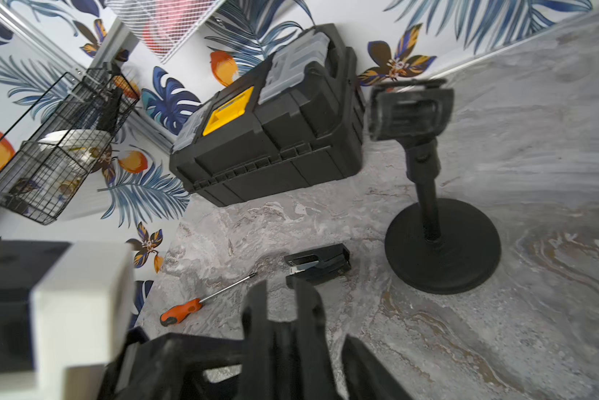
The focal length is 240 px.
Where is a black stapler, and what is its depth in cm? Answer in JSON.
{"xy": [318, 265], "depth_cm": 36.6}
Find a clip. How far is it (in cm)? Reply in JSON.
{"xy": [426, 113], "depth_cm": 16.4}
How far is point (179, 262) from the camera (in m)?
0.673
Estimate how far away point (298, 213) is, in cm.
48.3
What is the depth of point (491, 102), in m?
0.352
